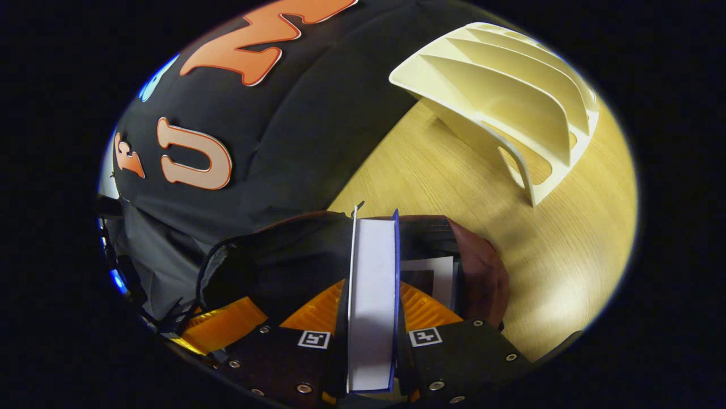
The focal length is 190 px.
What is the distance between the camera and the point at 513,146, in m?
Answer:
0.100 m
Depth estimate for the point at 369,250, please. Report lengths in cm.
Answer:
13.3 cm
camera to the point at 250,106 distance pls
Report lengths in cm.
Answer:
28.6 cm
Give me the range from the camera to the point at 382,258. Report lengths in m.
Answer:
0.130 m
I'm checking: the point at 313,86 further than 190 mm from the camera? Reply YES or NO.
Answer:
YES
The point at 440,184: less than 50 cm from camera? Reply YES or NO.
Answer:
YES
